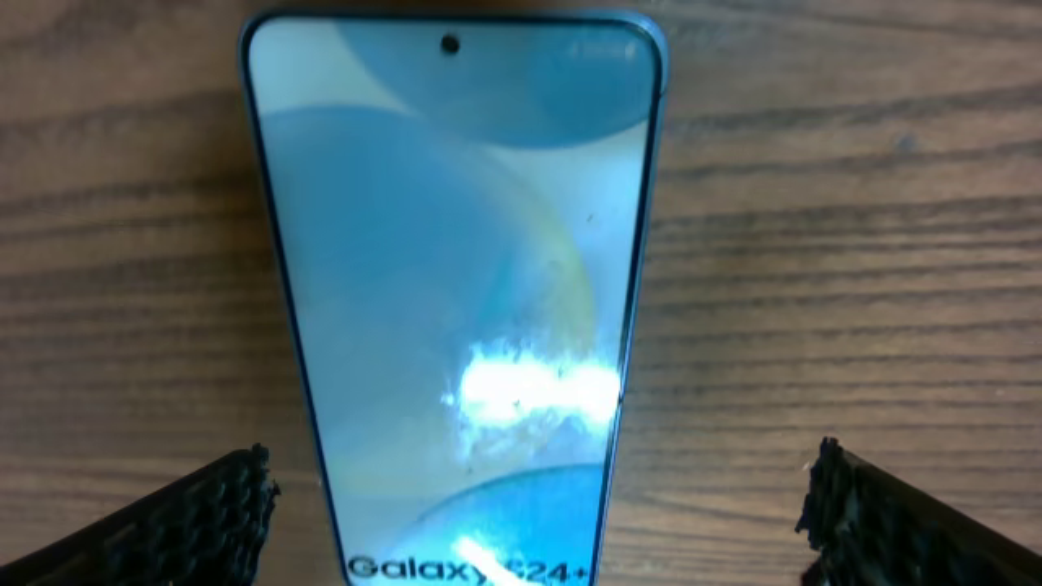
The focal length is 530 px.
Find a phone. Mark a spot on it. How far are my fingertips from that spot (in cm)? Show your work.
Where the fingertips would meet: pixel (517, 481), depth ≈ 9.5 cm
Phone: pixel (458, 129), depth ≈ 9.6 cm
Ahead = object depth − fingertip depth = 9.6 − 9.5 = 0.1 cm
Right of the fingertips ≈ -1.1 cm
Down from the fingertips ≈ -6.4 cm
Straight-line distance = √(ahead² + right² + down²) = √(0.1² + (-1.1)² + (-6.4)²) = 6.5 cm
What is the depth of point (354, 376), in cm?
12.2
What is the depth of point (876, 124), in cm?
10.4
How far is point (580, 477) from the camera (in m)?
0.136
